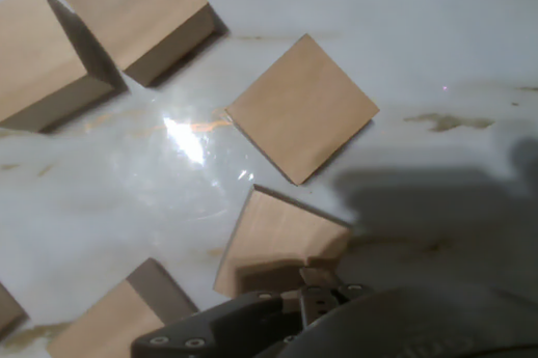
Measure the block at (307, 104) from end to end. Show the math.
True size ≈ 6.0 cm
Edges: (260, 149), (343, 72)
Size in the image = √((343 - 260)² + (149 - 72)²) = 113 px
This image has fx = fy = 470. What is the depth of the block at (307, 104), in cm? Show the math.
Distance = focal length · true size / size in the image = 470 · 6.0 / 113 = 25.0 cm
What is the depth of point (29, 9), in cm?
25.5
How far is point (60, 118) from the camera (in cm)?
31.4
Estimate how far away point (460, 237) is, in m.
0.309
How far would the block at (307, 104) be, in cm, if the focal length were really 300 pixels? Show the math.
Distance = focal length · true size / size in the image = 300 · 6.0 / 113 = 15.9 cm
